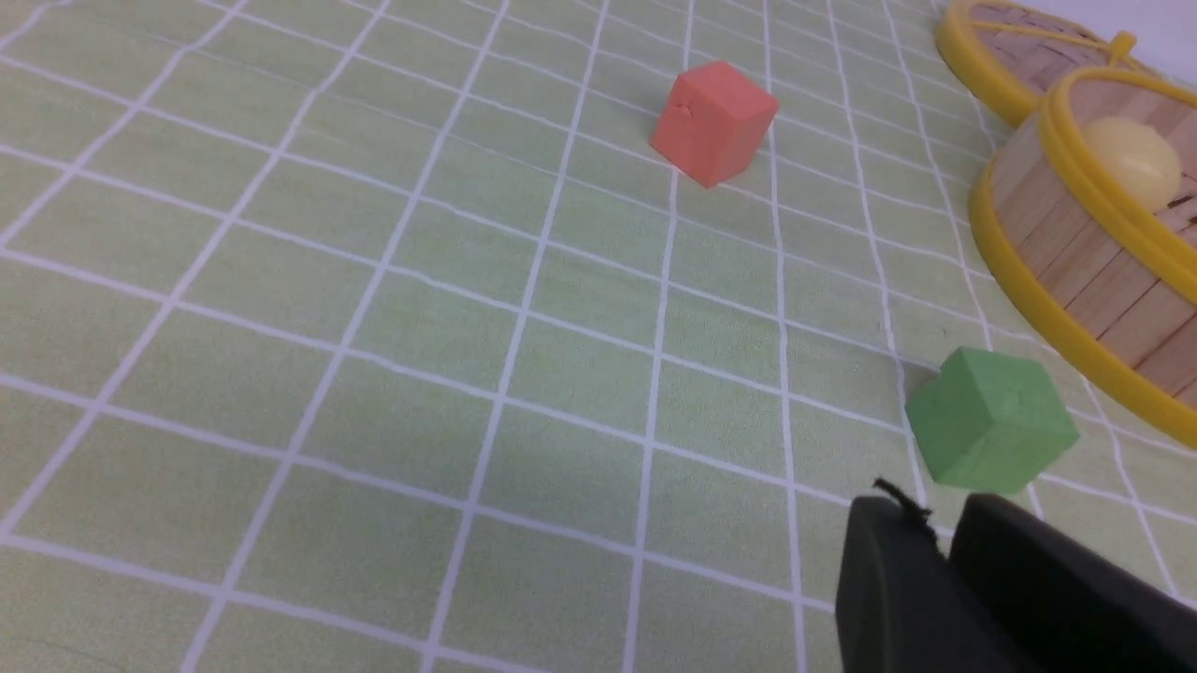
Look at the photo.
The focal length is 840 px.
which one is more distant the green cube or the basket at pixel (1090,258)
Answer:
The basket is further away.
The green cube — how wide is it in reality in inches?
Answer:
The green cube: about 2.1in.
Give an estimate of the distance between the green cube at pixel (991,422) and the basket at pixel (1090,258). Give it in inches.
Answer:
They're about 5.1in apart.
